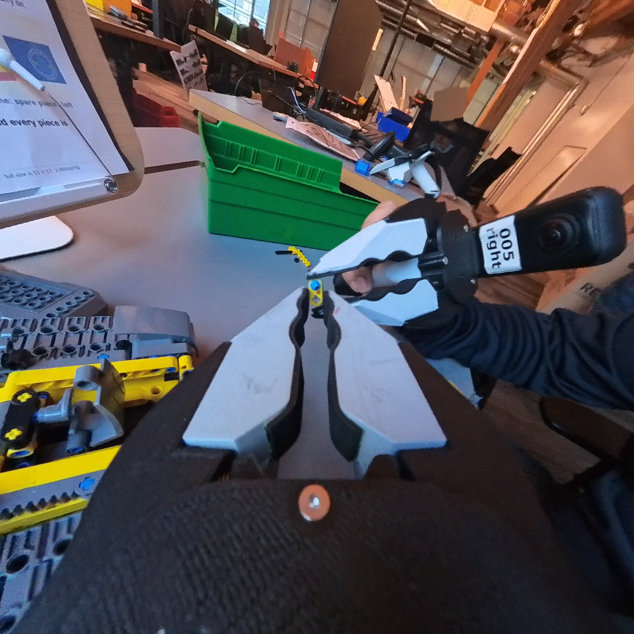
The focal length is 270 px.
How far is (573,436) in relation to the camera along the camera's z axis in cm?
40.4

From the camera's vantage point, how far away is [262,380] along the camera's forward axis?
8.0 centimetres

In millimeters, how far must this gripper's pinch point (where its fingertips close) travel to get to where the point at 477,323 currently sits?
276

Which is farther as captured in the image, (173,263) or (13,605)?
(173,263)

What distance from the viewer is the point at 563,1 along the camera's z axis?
236.9 cm

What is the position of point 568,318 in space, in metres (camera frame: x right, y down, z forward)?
(0.326, 0.002, 0.345)

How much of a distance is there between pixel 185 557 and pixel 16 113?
1.023 ft

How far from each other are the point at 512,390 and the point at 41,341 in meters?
1.946

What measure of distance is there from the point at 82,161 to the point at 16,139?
4.2 cm

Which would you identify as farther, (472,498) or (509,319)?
(509,319)

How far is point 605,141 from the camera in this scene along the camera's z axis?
378.3cm

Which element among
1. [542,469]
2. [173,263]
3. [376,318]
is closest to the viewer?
[376,318]

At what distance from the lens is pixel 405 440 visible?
0.064m

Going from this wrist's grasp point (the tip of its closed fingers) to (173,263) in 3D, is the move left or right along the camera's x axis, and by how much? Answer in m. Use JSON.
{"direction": "left", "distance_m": 0.167}

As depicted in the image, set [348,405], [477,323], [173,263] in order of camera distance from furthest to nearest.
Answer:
[477,323]
[173,263]
[348,405]

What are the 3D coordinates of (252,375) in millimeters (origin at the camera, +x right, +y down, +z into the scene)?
(-20, 18, 82)

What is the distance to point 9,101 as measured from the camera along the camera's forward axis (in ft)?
0.627

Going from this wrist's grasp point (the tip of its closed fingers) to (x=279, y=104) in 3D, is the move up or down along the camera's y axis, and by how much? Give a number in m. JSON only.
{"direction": "up", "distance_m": 0.707}

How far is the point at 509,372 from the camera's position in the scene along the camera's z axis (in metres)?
0.361

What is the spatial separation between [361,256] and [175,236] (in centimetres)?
29.5

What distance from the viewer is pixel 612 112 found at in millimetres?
3832

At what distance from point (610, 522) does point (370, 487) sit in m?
0.358

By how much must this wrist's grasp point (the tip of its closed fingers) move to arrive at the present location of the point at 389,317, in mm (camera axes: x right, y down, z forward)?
(47, 15, 18)

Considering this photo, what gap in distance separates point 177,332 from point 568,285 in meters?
2.942

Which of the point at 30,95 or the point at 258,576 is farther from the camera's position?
the point at 30,95

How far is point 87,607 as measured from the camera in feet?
0.127

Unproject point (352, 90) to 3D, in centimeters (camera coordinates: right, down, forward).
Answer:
(17.6, -112.5, 132.2)
